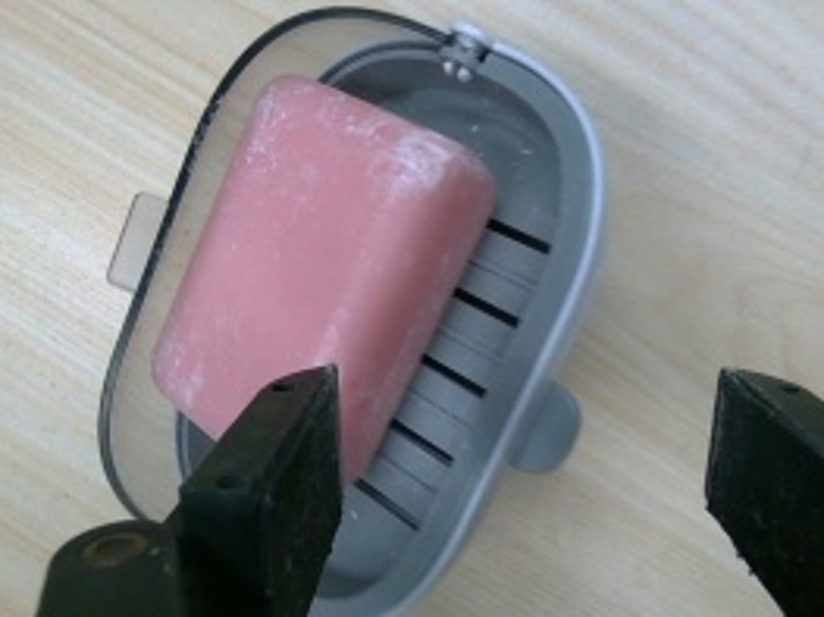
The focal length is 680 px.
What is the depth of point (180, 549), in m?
0.069
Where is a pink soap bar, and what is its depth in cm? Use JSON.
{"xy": [346, 220], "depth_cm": 13.3}
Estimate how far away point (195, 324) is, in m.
0.149
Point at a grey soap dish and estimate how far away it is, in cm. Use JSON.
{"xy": [531, 274], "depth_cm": 14.9}
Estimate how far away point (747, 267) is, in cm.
18.3
